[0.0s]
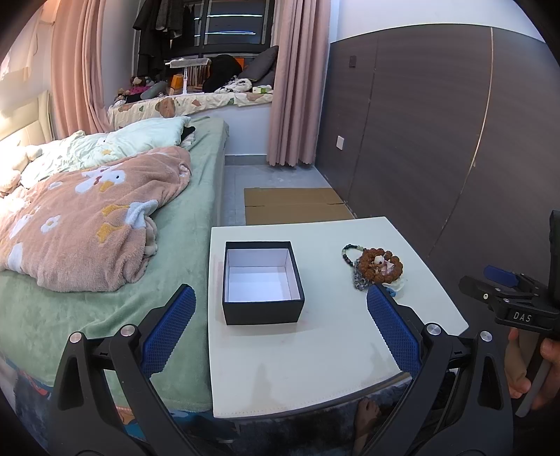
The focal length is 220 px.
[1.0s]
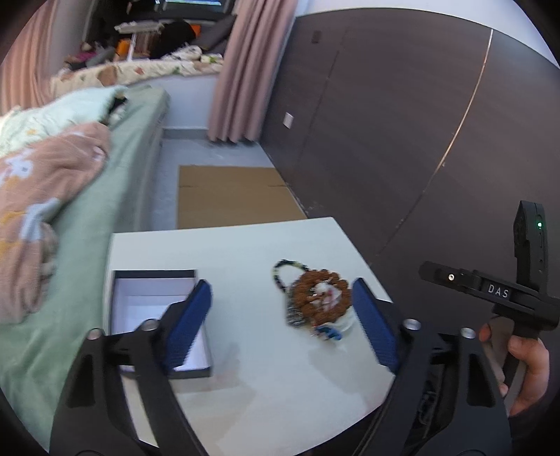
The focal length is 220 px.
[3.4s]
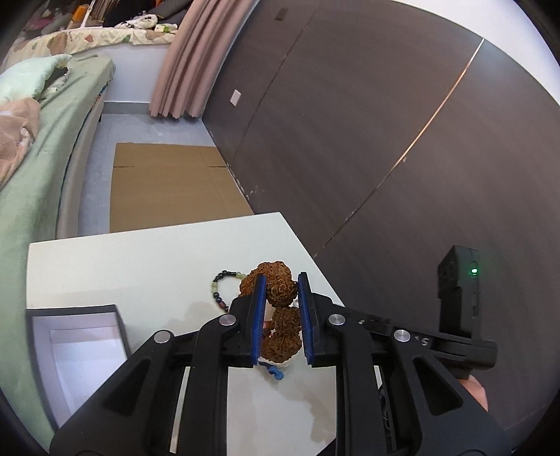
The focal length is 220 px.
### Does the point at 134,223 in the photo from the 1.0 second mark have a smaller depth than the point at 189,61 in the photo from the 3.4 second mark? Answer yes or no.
yes

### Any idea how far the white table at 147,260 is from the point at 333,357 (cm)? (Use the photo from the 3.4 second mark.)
24.9 centimeters

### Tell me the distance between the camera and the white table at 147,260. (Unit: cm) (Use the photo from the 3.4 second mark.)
23.1 centimeters

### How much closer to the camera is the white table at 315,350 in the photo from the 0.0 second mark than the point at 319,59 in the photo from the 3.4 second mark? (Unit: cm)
44.0 centimeters

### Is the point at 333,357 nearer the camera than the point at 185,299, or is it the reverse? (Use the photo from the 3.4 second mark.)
the point at 333,357

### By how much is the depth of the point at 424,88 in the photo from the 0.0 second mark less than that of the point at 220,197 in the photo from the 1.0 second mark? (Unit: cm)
51.6 centimeters

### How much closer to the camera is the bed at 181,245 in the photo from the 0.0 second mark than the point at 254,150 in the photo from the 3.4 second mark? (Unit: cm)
65.6 centimeters

